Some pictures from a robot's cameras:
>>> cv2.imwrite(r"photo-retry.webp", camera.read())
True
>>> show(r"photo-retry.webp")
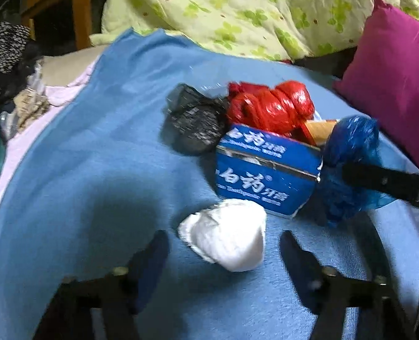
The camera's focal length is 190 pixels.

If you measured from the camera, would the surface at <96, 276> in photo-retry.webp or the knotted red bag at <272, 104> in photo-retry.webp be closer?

The surface at <96, 276> in photo-retry.webp.

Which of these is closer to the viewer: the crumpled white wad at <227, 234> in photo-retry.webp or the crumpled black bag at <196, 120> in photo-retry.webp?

The crumpled white wad.

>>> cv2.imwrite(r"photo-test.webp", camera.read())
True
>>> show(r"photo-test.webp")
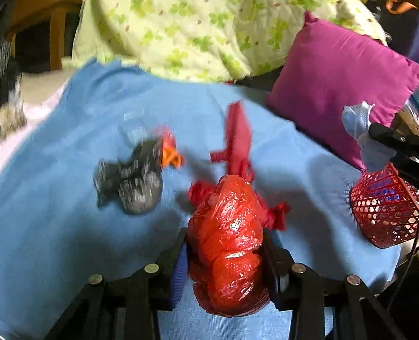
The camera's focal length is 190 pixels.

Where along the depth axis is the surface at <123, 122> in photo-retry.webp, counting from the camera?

Approx. 10in.

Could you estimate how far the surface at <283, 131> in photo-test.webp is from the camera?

Approx. 17in.

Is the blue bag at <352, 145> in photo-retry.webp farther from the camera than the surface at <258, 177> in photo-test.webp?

No.

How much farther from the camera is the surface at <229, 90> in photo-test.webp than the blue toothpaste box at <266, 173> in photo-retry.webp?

20in.

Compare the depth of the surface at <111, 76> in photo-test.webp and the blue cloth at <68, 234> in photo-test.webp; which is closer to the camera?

The blue cloth at <68, 234> in photo-test.webp.

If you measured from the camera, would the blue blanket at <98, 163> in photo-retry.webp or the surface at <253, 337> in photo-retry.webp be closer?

The surface at <253, 337> in photo-retry.webp.

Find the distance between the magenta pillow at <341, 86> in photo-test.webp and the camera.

Approx. 13in.

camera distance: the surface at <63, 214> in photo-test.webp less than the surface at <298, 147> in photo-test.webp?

Yes.

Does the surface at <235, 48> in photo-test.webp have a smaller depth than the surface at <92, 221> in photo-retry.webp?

No.

